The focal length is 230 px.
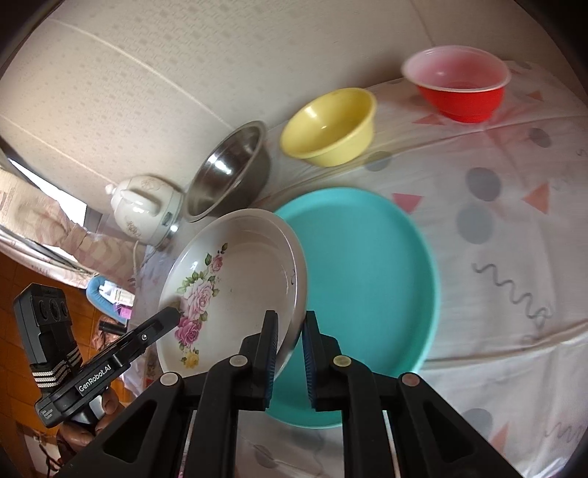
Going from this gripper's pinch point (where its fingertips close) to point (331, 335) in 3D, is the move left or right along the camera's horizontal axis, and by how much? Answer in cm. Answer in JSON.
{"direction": "right", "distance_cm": 3.0}

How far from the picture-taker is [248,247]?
7.22 inches

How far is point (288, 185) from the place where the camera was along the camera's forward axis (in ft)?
0.852

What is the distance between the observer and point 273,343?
92 mm

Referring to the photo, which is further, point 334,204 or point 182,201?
point 182,201

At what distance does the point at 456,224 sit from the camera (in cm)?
12.8

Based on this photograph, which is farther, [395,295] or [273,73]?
[273,73]

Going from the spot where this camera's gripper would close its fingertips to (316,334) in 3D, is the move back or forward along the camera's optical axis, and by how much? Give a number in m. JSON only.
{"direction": "back", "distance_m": 0.035}

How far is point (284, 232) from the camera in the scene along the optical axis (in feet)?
0.467

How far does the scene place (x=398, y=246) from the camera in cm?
15.2

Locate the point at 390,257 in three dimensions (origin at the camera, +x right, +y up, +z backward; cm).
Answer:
(7.3, 0.0, -15.3)

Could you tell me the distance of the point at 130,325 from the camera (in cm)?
47.6

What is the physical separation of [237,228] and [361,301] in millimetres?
115

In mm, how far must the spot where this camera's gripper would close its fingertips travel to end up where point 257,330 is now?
32

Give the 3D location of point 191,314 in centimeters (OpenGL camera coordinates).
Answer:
(-8.7, -5.1, -18.3)

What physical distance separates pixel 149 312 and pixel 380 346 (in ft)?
1.469

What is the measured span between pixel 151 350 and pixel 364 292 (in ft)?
1.027

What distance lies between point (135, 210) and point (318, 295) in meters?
0.422

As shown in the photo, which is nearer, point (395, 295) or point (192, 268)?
point (395, 295)

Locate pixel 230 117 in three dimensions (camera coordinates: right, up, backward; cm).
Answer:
(-11.0, 25.8, -35.2)

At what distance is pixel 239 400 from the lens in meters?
0.064

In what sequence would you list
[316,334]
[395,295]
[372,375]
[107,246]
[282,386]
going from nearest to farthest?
[372,375], [316,334], [395,295], [282,386], [107,246]

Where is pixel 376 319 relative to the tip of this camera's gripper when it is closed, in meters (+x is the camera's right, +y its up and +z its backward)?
(0.058, -0.007, -0.015)

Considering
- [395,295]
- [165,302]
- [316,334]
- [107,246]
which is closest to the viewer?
[316,334]

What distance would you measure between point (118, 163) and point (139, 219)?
0.695 feet

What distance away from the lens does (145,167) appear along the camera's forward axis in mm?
453

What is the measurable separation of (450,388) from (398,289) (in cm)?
7.8
